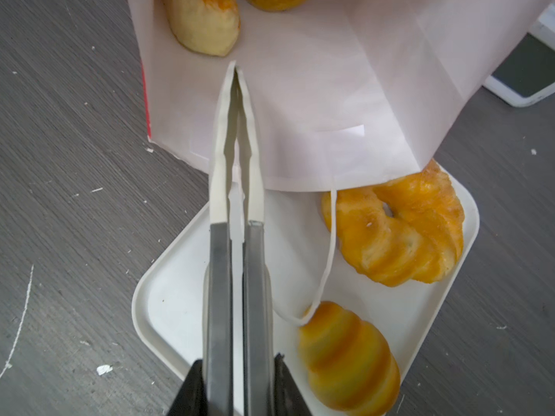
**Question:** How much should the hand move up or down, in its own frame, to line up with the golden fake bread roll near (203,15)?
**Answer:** up 13.0 centimetres

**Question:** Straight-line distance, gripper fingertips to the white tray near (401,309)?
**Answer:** about 22.0 centimetres

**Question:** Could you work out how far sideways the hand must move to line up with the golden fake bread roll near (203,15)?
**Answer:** left 2.2 centimetres

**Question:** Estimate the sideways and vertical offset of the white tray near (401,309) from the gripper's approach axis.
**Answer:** right 15.8 centimetres, down 9.1 centimetres

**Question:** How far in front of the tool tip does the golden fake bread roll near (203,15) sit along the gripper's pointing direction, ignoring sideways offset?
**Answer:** about 16.7 centimetres

